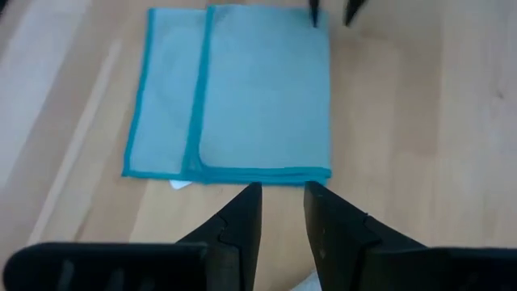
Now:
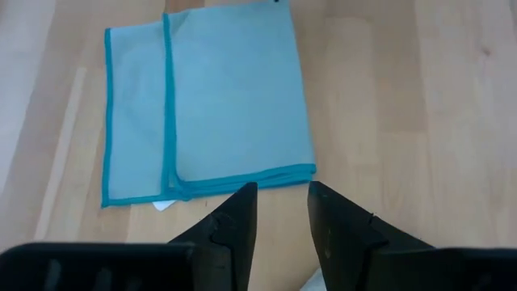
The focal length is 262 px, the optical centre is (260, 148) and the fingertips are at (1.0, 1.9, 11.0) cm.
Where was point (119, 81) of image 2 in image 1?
[155, 59]
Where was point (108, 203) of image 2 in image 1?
[128, 173]
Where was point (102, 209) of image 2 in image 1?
[122, 178]
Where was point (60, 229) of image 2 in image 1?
[75, 192]
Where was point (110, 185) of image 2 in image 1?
[132, 156]
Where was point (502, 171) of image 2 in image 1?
[499, 201]
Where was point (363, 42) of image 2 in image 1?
[391, 66]
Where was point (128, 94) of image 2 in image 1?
[162, 73]
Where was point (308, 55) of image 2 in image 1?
[339, 69]
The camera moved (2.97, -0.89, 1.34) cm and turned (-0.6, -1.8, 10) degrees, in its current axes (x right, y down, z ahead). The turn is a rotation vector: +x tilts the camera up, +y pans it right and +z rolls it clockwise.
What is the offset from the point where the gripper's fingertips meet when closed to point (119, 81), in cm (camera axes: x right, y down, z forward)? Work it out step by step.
Same point in image 1: (155, 59)
Lens distortion: small
Corrected for the turn = (155, 59) rotated by (0.6, 1.8, -10) degrees = (150, 76)
Parallax in x = 150 - 119 = 31 px
Pixels from centre = 150 - 260 = -110 px
Depth = (focal length * move right - pixels from centre * move ahead) / parallax = (262 * 2.97 - (-110) * 1.34) / 31 = (778.14 - (-147.4)) / 31 = 925.54 / 31 = 29.9 cm
Right of the camera ~ -16.3 cm
Down from the camera ~ -7.7 cm
Offset = (right, down, depth) - fingertips = (-16.3, -7.7, 29.9) - (1.0, 1.9, 11.0) = (-17.3, -9.6, 18.9) cm
Between the fingers? no
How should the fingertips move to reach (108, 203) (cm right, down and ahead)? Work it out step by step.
Same point in image 1: (128, 173)
Lens distortion: small
Corrected for the turn = (128, 173) rotated by (0.6, 1.8, -10) degrees = (144, 191)
Parallax in x = 144 - 108 = 36 px
Pixels from centre = 144 - 260 = -116 px
Depth = (focal length * move right - pixels from centre * move ahead) / parallax = (262 * 2.97 - (-116) * 1.34) / 36 = (778.14 - (-155.44)) / 36 = 933.58 / 36 = 25.9 cm
Right of the camera ~ -15.2 cm
Down from the camera ~ 5.5 cm
Offset = (right, down, depth) - fingertips = (-15.2, 5.5, 25.9) - (1.0, 1.9, 11.0) = (-16.2, 3.6, 14.9) cm
Between the fingers? no
